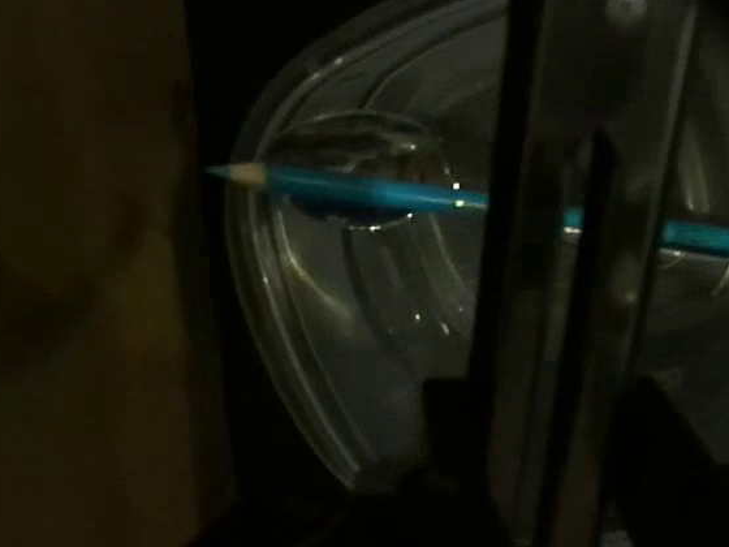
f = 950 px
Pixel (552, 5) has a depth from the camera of 5 in.
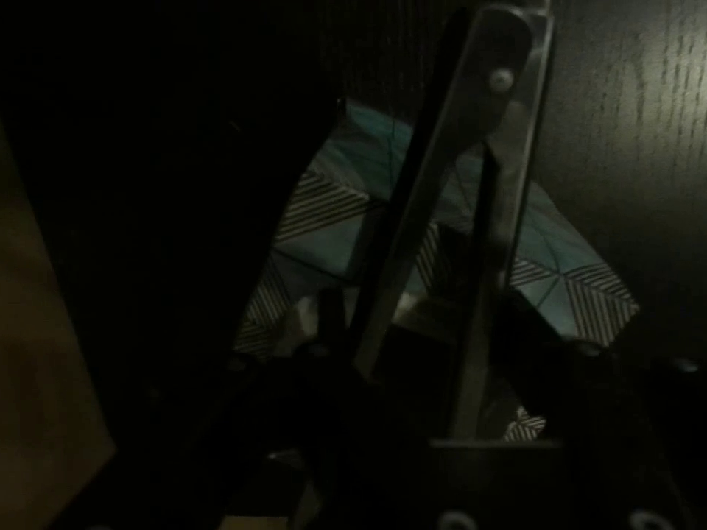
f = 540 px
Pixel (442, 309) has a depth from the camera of 7 in.
